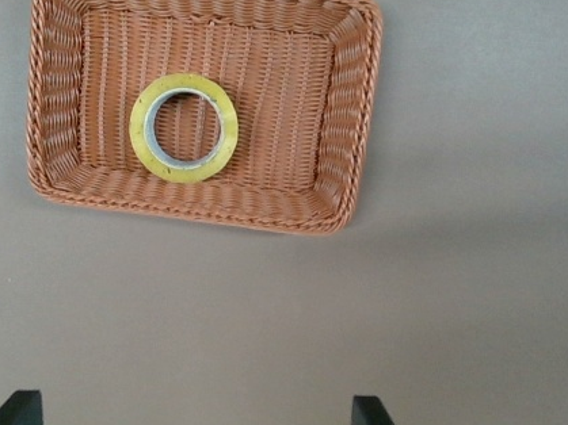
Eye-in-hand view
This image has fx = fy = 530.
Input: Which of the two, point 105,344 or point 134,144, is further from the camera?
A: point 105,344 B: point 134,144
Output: A: point 105,344
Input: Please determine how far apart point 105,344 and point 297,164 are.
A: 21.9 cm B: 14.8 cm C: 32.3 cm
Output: C: 32.3 cm
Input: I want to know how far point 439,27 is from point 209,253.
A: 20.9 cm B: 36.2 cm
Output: B: 36.2 cm
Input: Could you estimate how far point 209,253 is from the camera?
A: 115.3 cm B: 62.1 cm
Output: B: 62.1 cm
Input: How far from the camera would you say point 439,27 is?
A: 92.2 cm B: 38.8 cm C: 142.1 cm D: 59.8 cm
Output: D: 59.8 cm
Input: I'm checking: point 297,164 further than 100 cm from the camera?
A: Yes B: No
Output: B: No
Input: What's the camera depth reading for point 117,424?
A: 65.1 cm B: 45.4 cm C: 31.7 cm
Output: A: 65.1 cm
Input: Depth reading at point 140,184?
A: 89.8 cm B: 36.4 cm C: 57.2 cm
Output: C: 57.2 cm
